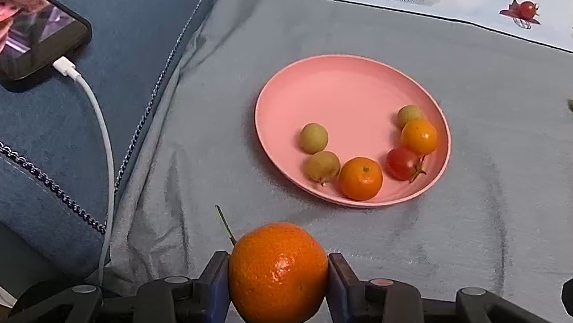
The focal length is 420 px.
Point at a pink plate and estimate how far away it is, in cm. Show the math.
Position in the image: (350, 94)
Endpoints: (259, 94), (445, 167)
Size in the image = √((445 - 259)² + (167 - 94)²) = 200 px
Physical size ≈ 20.2 cm
Distance = focal length · physical size / size in the image = 420 · 20.2 / 200 = 42.4 cm
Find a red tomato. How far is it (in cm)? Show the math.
Position in the image: (404, 163)
Endpoints: (400, 146), (407, 180)
Size in the image = √((407 - 400)² + (180 - 146)²) = 35 px
Physical size ≈ 3.4 cm
Distance = focal length · physical size / size in the image = 420 · 3.4 / 35 = 40.8 cm
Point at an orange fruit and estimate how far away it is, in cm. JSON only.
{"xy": [277, 266], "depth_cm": 13.0}
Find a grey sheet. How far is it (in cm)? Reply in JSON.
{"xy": [533, 181], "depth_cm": 40.8}
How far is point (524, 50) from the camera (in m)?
0.560
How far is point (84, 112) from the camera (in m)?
0.280
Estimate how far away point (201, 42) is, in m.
0.514
